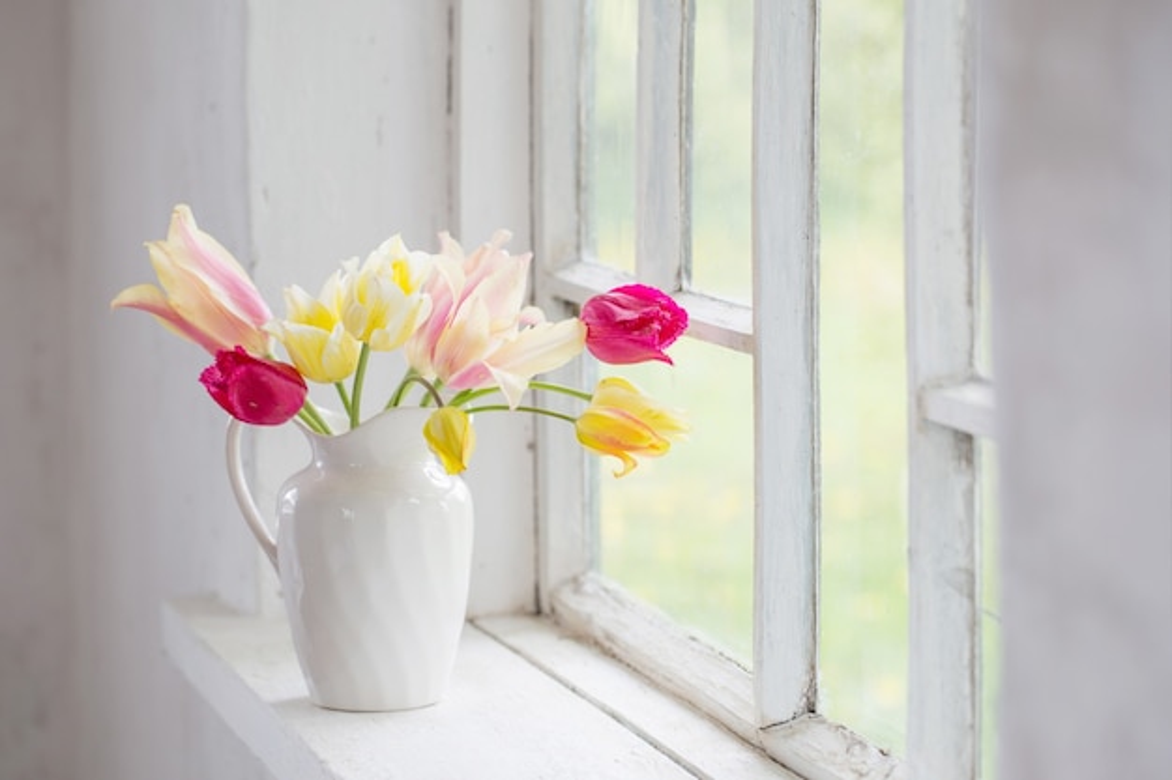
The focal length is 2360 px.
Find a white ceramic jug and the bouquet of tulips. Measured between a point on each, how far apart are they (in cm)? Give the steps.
White ceramic jug: pixel (369, 562), depth ≈ 155.3 cm
Bouquet of tulips: pixel (433, 335), depth ≈ 152.1 cm
Gap in the image plane ≈ 15.5 cm
Depth gap = 155.3 − 152.1 = 3.2 cm
Straight-line distance = √(gap in the image plane² + depth gap²) = √(15.5² + 3.2²) = 15.8 cm
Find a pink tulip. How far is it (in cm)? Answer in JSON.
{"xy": [487, 324], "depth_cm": 150.9}
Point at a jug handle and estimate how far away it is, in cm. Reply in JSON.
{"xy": [248, 494], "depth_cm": 164.6}
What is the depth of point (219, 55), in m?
1.805
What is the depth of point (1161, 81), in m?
0.954
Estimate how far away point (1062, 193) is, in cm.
97.8
